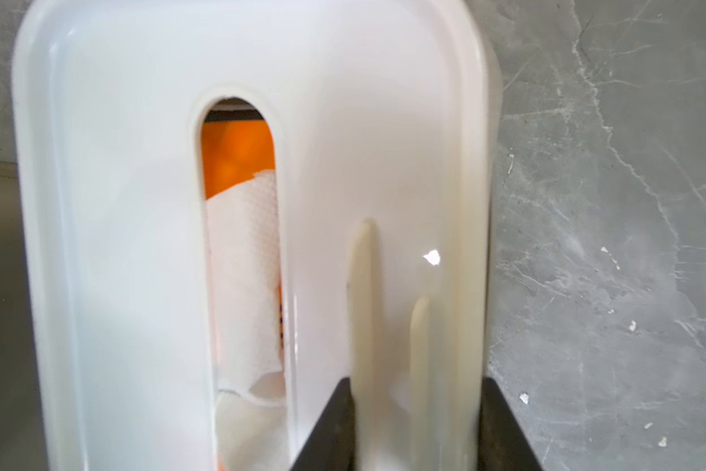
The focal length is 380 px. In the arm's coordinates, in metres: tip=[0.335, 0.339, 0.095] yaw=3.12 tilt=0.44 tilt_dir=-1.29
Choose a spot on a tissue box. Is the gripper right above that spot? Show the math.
Tissue box: at (138, 134)
Where the gripper would land: (411, 397)
Error right in the image: about -0.075 m
Error up in the image: about 0.061 m
Image right, in the arm's axes = (cos(yaw), sin(yaw)) = (cos(3.12), sin(3.12)) = (-1.000, 0.022)
Image up, in the arm's axes = (-sin(yaw), cos(yaw)) = (-0.022, -1.000)
Move = error right * image right + error up * image up = -0.075 * (-1.000, 0.022) + 0.061 * (-0.022, -1.000) = (0.074, -0.063) m
Target = tip + move = (0.335, 0.339) + (0.074, -0.063) = (0.409, 0.276) m
Length of the move = sqrt(0.074^2 + (-0.063)^2) = 0.097 m
Lined up (within 0.02 m)? 0.097 >= 0.02, so no
